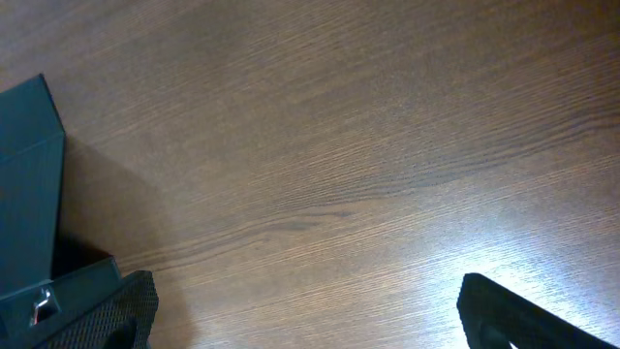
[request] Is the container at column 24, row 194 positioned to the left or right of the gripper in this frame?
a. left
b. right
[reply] a.
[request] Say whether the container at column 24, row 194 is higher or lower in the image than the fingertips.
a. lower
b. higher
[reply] b.
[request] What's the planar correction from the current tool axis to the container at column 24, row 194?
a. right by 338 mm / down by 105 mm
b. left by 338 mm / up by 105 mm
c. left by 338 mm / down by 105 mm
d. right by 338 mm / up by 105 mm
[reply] c.
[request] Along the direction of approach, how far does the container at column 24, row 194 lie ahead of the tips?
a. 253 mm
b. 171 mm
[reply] a.
